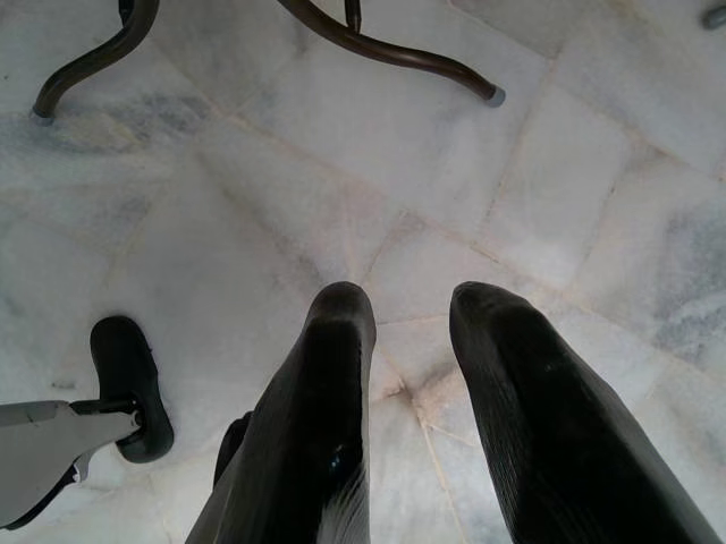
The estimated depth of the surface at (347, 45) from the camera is 19.7 in.
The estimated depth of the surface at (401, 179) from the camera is 25.5 in.
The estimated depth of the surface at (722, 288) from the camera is 25.5 in.
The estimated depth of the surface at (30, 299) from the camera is 24.7 in.
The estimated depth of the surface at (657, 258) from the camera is 25.5 in.
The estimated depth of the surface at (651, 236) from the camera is 25.6 in.
